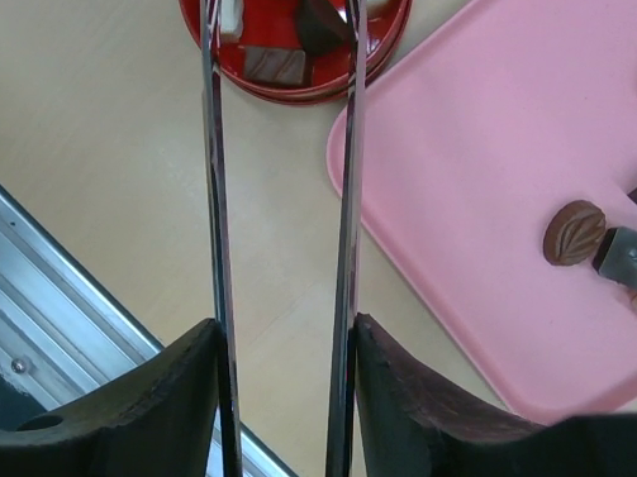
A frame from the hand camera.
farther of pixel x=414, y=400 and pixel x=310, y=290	pixel x=310, y=290
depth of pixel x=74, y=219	29.5cm
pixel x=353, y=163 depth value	26.8cm
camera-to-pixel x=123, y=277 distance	29.7cm
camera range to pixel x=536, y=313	27.3cm
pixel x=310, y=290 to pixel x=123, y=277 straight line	11.4cm
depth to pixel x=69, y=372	31.1cm
